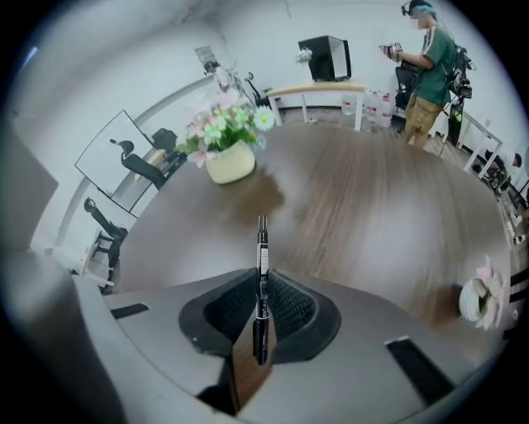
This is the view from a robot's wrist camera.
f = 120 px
Q1. What's the grasp width for the cream flower pot located at <229, 162>? Tell me briefly.
A1. Approximately 7.9 centimeters.

Q2. i need the depth for the cream flower pot located at <229, 162>
Tell me briefly.
A2. Looks like 27.1 centimeters.

